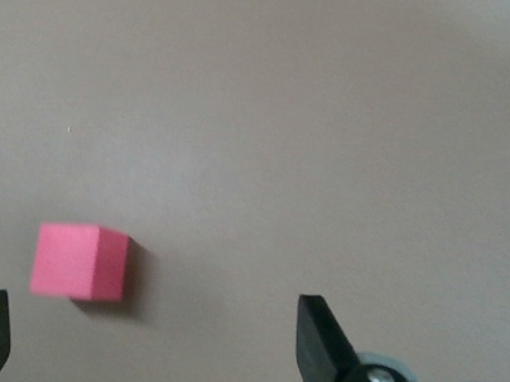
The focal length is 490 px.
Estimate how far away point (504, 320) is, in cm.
35.0
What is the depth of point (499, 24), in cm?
41.6
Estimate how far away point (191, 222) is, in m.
0.449
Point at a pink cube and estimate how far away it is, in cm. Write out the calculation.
Location: (81, 257)
Opposite edges: (35, 256), (124, 266)
Size in the image = √((124 - 35)² + (266 - 256)²) = 90 px
Physical size ≈ 7.8 cm
Depth = focal length · physical size / size in the image = 490 · 7.8 / 90 = 42.5 cm
